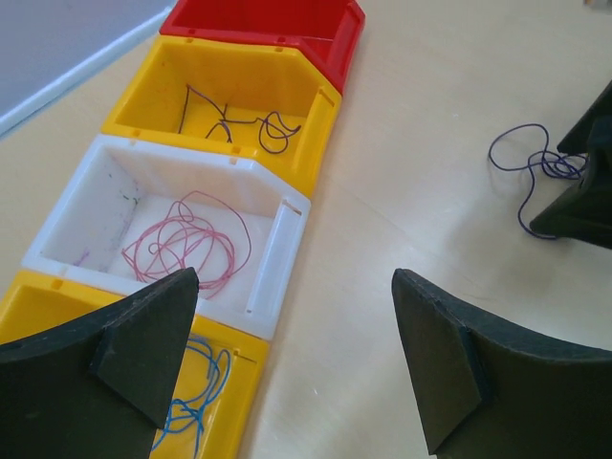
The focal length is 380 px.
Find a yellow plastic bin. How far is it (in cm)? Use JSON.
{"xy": [260, 104], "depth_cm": 38.9}
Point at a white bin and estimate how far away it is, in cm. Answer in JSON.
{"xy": [126, 182], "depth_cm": 33.8}
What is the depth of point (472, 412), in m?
0.080
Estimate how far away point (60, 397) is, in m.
0.070
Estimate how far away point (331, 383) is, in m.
0.283
